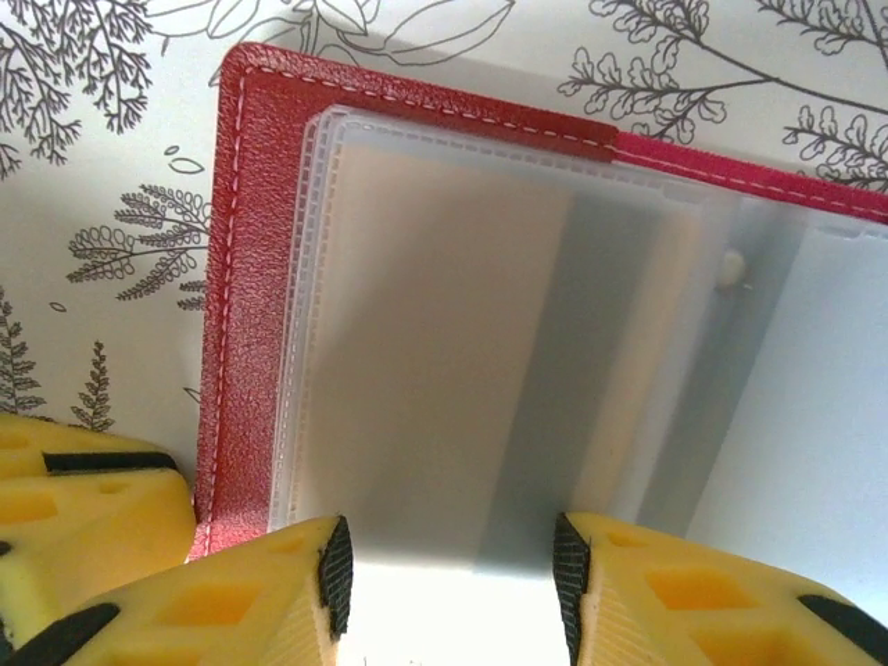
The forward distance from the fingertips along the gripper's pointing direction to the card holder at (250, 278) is 1.4 cm.
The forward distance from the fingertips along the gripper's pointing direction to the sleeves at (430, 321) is 0.8 cm.
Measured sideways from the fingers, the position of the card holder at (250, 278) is 3.3 cm to the left.
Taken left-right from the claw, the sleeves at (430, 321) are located 0.4 cm to the left.
